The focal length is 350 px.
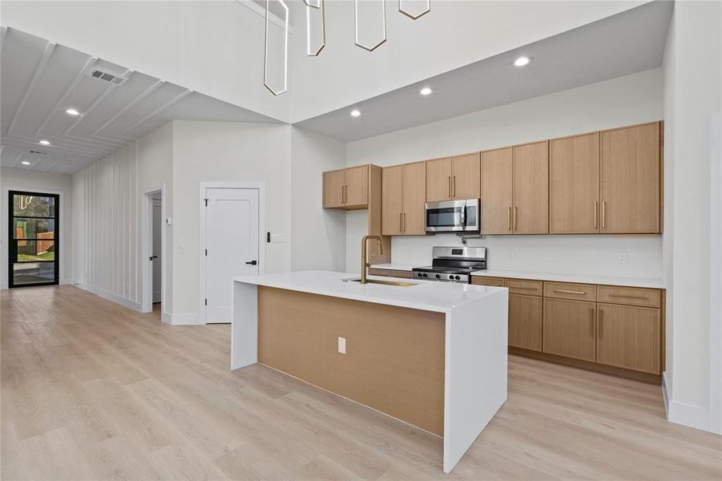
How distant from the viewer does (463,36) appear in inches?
131

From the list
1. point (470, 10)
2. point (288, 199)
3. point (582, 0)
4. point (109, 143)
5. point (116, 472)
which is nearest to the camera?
point (116, 472)

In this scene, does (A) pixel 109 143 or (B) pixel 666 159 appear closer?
(B) pixel 666 159

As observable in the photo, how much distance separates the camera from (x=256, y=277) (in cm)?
322

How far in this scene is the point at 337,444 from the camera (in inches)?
81.0

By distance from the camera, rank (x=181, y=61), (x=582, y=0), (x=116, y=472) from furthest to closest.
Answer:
(x=181, y=61) → (x=582, y=0) → (x=116, y=472)

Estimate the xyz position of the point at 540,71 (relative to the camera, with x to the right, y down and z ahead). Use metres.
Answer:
(1.74, -1.64, 3.43)

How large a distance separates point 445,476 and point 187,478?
1.29m

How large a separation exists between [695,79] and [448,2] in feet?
7.11

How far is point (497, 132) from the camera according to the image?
4.34 m

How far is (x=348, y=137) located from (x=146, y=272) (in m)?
3.90

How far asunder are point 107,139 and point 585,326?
728cm

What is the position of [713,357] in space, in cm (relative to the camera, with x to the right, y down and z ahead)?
(216, 72, 217)

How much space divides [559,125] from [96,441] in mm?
4825

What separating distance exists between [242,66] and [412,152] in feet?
8.29

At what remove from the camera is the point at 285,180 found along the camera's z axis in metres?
5.12

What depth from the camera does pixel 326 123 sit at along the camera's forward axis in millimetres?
5008

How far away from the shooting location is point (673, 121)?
241 centimetres

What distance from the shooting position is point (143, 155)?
5.73 m

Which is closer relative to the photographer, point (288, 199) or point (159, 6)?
point (159, 6)

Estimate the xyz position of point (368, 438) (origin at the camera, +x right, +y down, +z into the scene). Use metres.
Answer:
(0.04, 1.19, 2.12)

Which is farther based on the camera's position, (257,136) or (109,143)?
(109,143)

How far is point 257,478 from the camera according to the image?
5.79 feet
